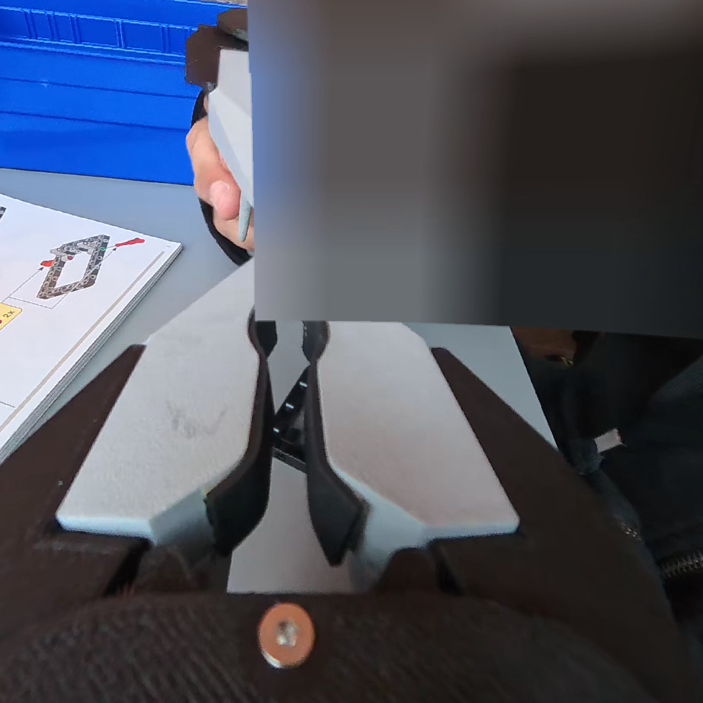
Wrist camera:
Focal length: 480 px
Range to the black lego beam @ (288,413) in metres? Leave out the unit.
0.240
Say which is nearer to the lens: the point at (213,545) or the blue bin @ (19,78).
point at (213,545)
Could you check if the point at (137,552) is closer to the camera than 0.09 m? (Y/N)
Y
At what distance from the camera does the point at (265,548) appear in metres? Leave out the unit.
0.201
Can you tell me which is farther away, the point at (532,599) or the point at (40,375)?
point at (40,375)
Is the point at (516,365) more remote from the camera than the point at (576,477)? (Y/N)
Y
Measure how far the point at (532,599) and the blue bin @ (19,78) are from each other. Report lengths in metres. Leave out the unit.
0.410
